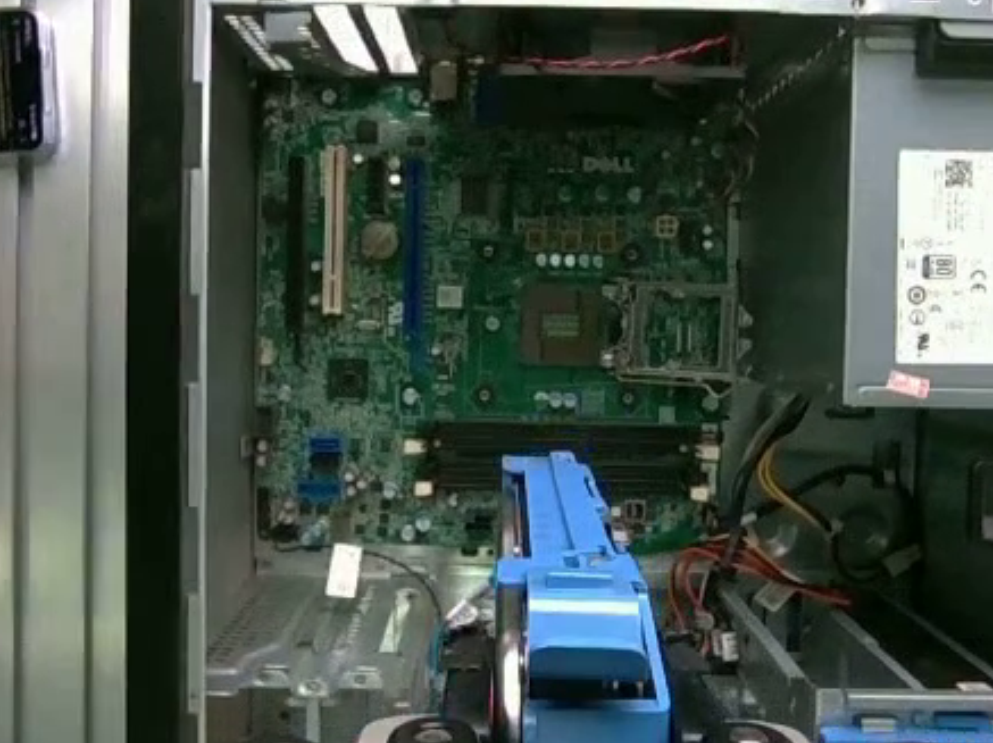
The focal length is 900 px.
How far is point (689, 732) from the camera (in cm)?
12.3
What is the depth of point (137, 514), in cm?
31.8
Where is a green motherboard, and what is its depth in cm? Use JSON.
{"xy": [485, 291], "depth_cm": 47.1}
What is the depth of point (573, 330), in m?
0.47
